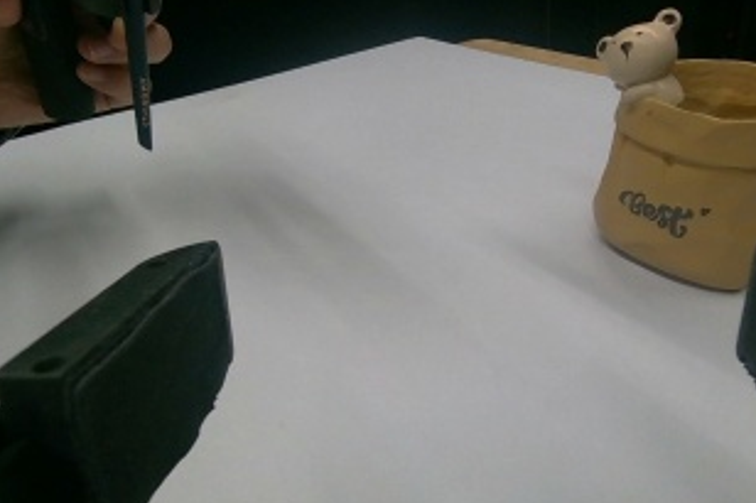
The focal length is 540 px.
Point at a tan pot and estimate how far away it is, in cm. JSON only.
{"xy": [713, 170], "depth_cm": 19.9}
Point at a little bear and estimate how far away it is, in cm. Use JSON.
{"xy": [644, 52], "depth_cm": 20.4}
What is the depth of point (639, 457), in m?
0.164
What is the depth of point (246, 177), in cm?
37.6
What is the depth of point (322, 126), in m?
0.449
